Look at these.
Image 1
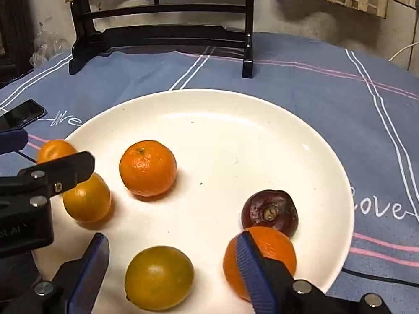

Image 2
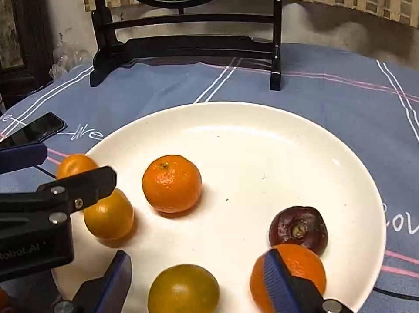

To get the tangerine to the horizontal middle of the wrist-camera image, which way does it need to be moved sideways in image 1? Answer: right
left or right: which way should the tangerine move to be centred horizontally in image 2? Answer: right
